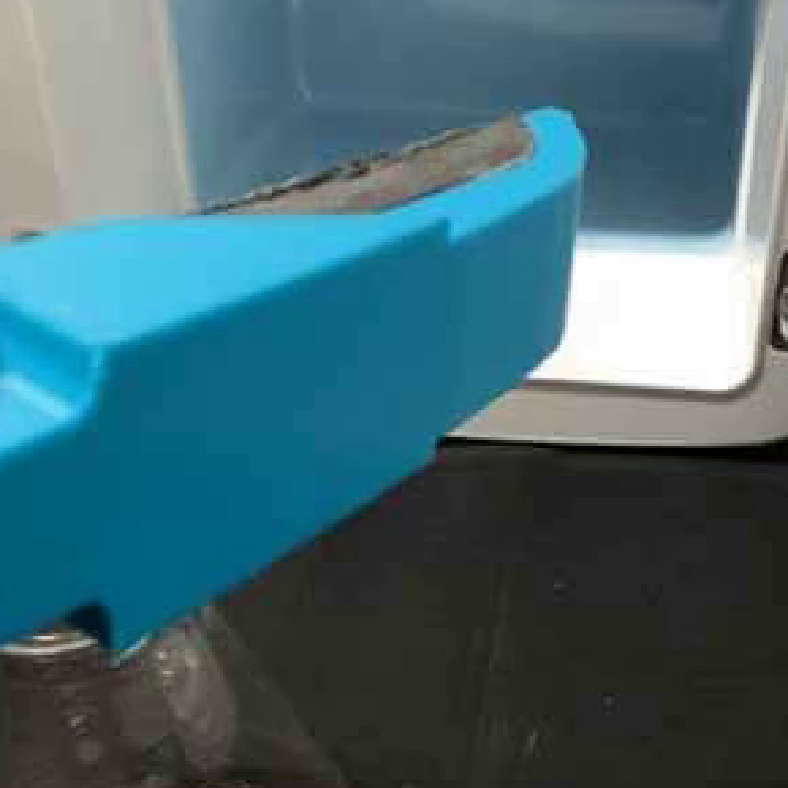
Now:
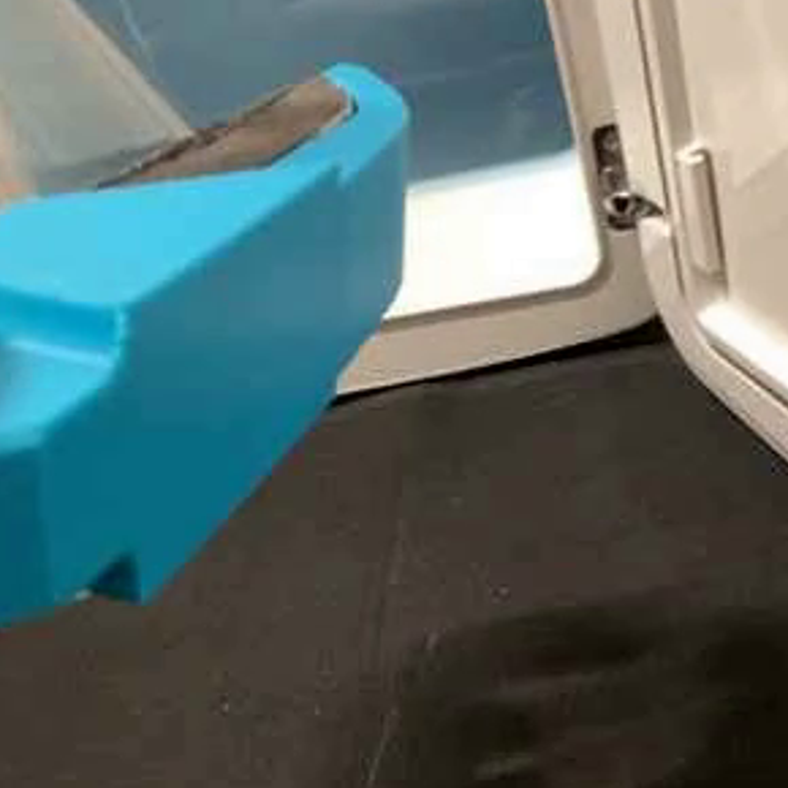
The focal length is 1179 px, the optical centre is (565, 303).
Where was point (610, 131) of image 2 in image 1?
out of view
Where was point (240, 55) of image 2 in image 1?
[389, 50]
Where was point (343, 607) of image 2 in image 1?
[441, 678]
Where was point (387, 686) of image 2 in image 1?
[484, 781]
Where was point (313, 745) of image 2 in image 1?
out of view
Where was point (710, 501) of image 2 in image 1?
out of view
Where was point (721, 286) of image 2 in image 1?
out of view
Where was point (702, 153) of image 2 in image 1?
out of view
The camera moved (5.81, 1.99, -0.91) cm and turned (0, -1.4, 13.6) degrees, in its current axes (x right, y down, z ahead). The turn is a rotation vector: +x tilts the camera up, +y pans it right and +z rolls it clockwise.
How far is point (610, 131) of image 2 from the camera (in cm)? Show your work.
In image 1: out of view, so can't triangulate
Depth ≈ 34.7 cm
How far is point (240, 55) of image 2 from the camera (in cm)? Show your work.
In image 1: (389, 50)
Lens distortion: small
Corrected for the turn = (389, 50) rotated by (0, 1.4, -13.6) degrees = (364, 96)
Parallax in x = 364 − 240 = 124 px
Pixels from centre = 364 − 565 = -201 px
Depth = (focal length × move right − pixels from centre × move ahead) / parallax = (1179 × 5.81 − (-201) × (-0.91)) / 124 = (6849.99 − 182.91) / 124 = 6667.08 / 124 = 53.8 cm
